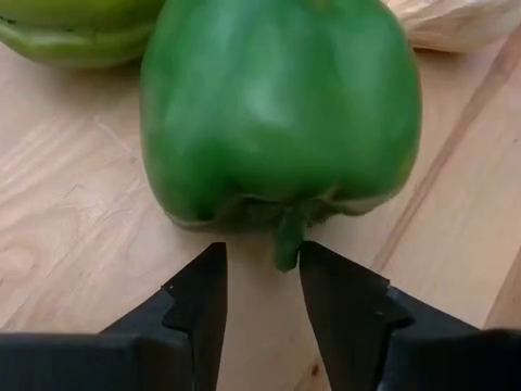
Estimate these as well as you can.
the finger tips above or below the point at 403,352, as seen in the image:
above
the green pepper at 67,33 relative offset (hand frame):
left by 62 mm; up by 67 mm; forward by 27 mm
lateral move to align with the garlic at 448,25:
right by 80 mm
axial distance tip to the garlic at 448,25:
62 mm
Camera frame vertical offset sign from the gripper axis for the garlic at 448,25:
up
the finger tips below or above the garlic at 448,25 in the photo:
below
